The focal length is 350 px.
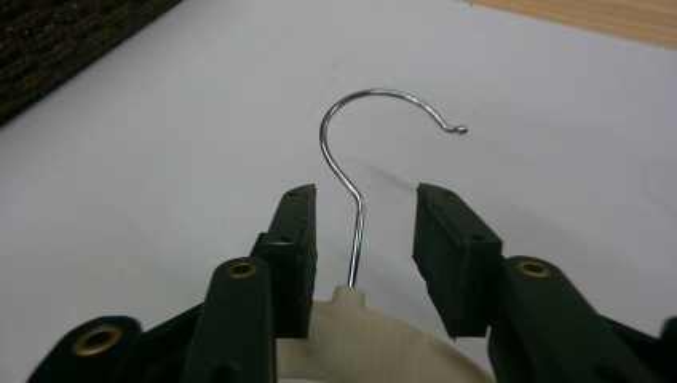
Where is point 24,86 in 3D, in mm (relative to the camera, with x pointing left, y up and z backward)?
(214, 71, -236)

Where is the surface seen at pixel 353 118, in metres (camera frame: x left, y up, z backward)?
(-0.009, 0.041, -0.198)

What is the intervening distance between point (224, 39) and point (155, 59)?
0.053 meters

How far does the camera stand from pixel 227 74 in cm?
23.7

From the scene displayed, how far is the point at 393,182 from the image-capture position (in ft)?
0.564

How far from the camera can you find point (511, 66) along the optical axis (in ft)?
0.660

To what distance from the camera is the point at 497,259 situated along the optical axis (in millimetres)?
71

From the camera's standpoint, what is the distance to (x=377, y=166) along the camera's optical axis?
0.178 meters

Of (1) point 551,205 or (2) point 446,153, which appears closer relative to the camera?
(1) point 551,205

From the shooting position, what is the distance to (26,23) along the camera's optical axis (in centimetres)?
22.5

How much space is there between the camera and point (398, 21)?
239 mm

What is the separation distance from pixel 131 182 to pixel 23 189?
0.235 feet

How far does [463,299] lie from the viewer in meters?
0.074

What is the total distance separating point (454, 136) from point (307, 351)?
13.2 cm

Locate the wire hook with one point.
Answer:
(361, 211)

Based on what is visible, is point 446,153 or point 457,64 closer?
point 446,153

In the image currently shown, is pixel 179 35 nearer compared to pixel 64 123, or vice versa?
pixel 64 123

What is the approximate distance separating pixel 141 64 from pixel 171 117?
7.1 centimetres
